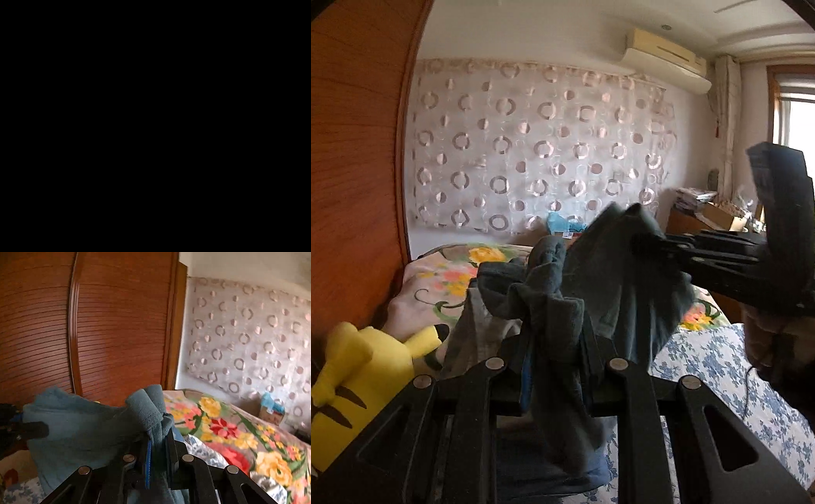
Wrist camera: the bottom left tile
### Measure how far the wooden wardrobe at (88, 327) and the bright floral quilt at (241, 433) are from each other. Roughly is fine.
Approx. 1.06 metres

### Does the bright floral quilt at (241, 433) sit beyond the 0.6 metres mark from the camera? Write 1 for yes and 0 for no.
1

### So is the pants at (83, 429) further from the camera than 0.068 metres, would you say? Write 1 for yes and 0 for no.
1

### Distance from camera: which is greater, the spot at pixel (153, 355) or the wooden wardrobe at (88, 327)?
The spot at pixel (153, 355)

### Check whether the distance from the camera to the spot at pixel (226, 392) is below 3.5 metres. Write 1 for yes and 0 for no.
1

